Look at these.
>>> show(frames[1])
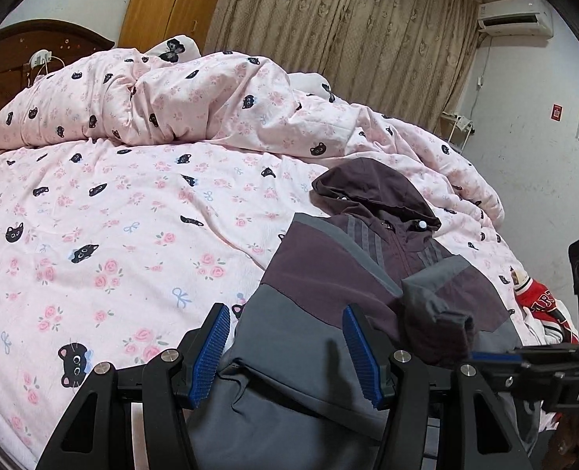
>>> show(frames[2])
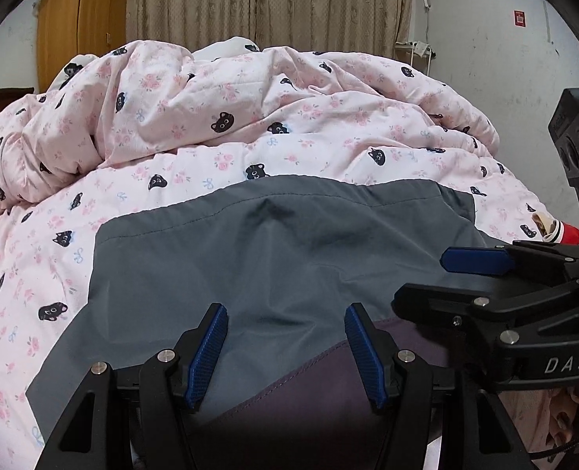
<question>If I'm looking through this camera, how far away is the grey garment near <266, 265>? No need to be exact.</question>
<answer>About 0.13 m.</answer>
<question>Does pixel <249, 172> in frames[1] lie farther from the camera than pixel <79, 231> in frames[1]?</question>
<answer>Yes.</answer>
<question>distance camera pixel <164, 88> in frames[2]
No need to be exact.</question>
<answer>About 0.25 m.</answer>
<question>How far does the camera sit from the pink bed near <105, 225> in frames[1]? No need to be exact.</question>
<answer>About 0.20 m.</answer>
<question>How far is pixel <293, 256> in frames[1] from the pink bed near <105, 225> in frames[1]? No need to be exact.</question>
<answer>About 0.20 m.</answer>
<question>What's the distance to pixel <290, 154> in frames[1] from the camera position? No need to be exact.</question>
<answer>About 0.44 m.</answer>
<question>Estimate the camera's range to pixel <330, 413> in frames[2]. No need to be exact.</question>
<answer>About 0.07 m.</answer>
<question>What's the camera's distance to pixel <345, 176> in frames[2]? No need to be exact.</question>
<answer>About 0.26 m.</answer>
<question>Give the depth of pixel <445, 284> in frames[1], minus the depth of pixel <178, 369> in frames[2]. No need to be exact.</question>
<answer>0.14 m.</answer>
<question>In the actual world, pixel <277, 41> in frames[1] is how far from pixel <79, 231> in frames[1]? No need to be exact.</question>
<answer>About 2.09 m.</answer>
